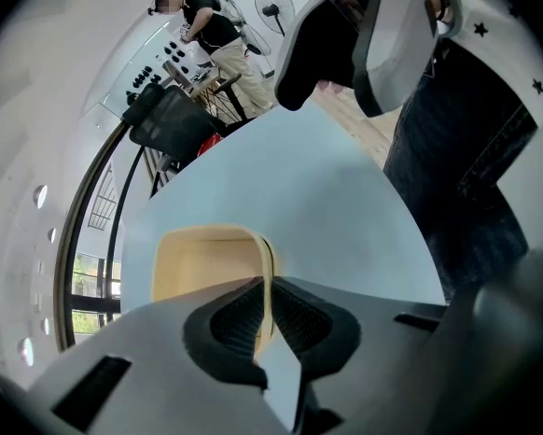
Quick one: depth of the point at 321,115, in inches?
The range from the camera to the point at 321,115 is 8.2 in.
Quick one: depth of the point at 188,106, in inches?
The range from the camera to the point at 188,106 is 29.5 in.
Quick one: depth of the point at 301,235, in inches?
The range from the camera to the point at 301,235 is 6.4 in.
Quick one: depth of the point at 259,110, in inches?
The range from the camera to the point at 259,110 is 57.0 in.
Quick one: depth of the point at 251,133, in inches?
The range from the camera to the point at 251,133 is 10.2 in.
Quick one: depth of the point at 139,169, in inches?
The range from the camera to the point at 139,169 is 75.8 in.
